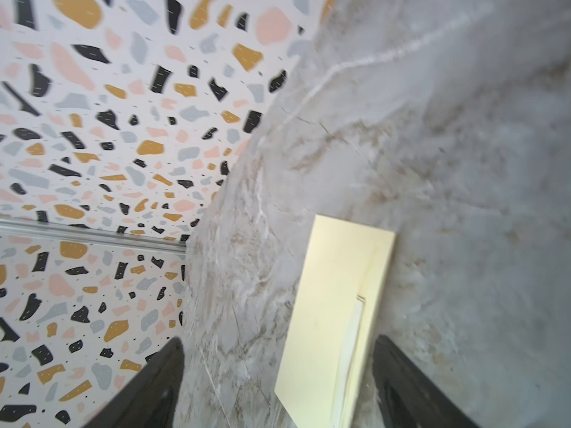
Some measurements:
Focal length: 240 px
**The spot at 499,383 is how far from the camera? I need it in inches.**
5.9 inches.

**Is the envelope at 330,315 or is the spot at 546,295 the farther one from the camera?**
The envelope at 330,315.

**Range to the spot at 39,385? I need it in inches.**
20.8 inches.

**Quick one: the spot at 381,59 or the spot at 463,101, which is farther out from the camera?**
The spot at 381,59.

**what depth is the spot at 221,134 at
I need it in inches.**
22.1 inches.

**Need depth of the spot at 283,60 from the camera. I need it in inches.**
18.0 inches.

